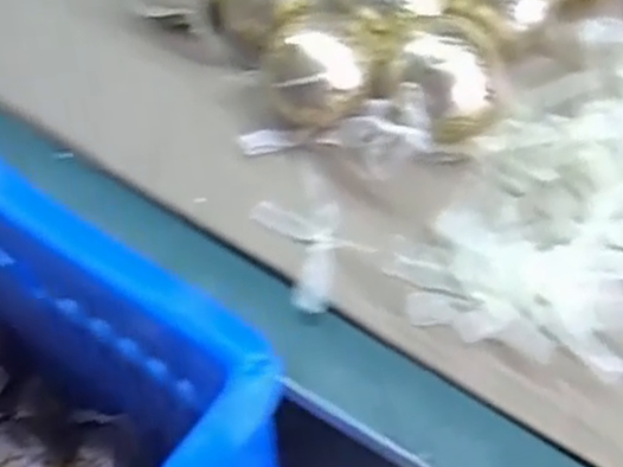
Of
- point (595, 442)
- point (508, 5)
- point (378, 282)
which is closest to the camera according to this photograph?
point (595, 442)

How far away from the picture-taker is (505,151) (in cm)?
42.1

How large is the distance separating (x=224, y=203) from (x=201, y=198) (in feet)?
0.041

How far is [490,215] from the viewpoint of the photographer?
0.404 meters

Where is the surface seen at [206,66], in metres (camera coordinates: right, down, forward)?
(-0.055, -0.087, 0.461)

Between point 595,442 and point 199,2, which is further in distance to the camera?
point 199,2

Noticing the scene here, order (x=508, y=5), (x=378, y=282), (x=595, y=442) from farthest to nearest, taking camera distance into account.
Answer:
(x=508, y=5) > (x=378, y=282) > (x=595, y=442)

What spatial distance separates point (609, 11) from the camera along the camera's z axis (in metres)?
0.478

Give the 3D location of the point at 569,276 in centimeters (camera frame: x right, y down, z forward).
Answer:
(11.2, 1.9, 38.0)

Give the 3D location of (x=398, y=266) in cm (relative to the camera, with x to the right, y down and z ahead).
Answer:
(3.9, 1.5, 39.5)

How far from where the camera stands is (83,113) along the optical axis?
1.536 ft

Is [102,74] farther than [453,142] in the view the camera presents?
Yes

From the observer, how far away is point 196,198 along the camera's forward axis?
0.434 meters

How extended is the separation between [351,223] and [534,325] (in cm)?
9.8

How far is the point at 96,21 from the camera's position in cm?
47.4

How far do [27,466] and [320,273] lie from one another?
284mm

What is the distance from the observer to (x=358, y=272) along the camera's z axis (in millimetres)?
397

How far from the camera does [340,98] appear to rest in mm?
408

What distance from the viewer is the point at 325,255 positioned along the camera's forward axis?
1.316 feet

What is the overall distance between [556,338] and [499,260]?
0.045m

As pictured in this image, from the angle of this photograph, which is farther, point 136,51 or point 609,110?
point 136,51

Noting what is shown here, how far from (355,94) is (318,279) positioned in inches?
3.47

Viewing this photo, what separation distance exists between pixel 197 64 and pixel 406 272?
0.533 feet
